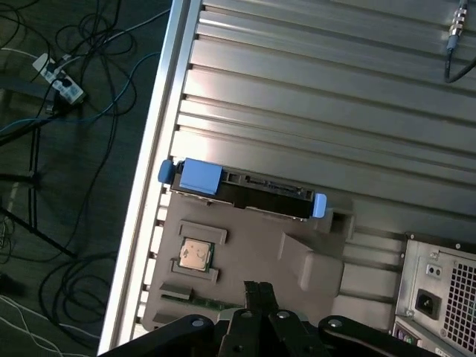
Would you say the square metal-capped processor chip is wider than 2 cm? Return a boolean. true
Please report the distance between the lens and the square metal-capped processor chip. Around 34.2 cm.
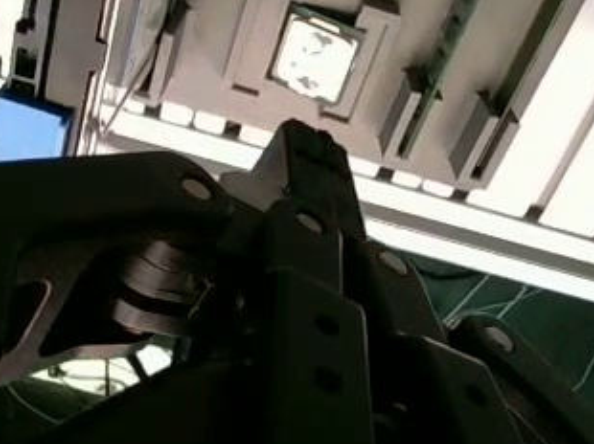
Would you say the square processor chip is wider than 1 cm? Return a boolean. true
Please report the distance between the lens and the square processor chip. Around 33.2 cm.
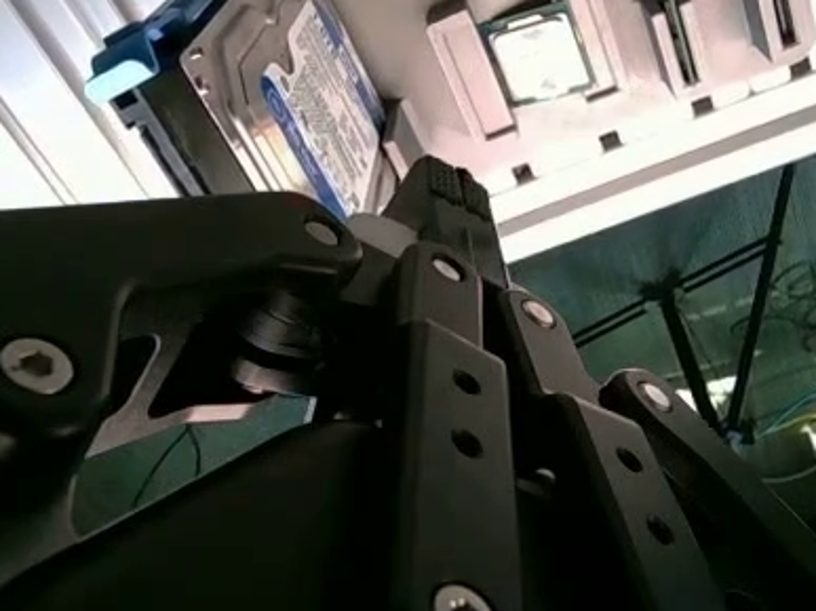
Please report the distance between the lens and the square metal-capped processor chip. Around 32.3 cm.
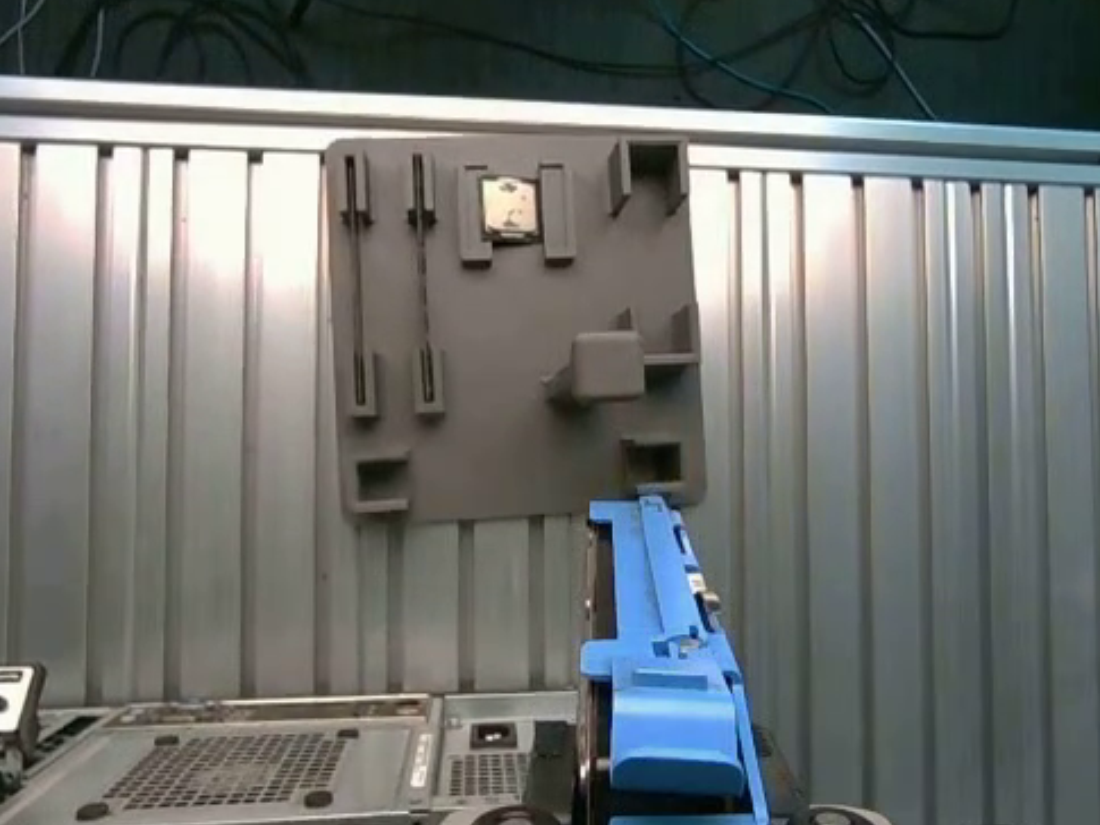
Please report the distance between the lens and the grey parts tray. Around 51.3 cm.
